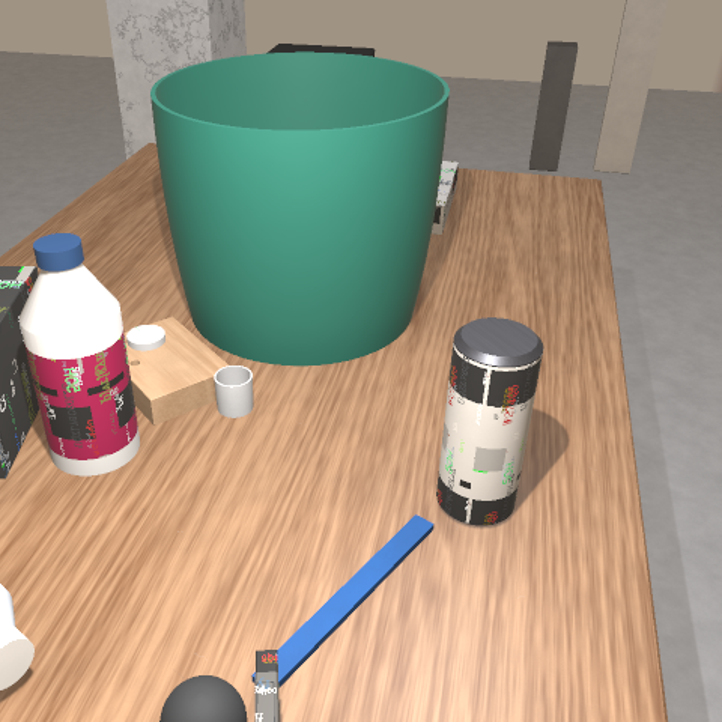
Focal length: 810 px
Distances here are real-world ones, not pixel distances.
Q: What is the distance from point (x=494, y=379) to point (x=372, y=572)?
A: 14.0cm
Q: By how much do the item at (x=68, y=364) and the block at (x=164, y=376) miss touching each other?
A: 1.4cm
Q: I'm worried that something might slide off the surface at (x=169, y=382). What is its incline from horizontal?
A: 1°
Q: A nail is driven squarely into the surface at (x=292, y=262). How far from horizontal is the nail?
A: 4°
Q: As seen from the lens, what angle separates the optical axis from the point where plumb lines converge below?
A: 57°
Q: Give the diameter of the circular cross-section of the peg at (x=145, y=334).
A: 3.2cm
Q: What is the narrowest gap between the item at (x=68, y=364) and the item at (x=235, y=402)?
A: 6.5cm
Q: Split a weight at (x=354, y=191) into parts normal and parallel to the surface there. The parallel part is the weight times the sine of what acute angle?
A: 89°
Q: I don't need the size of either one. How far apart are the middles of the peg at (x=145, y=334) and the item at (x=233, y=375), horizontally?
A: 10.0cm
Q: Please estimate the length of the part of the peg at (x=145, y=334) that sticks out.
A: 0.7cm
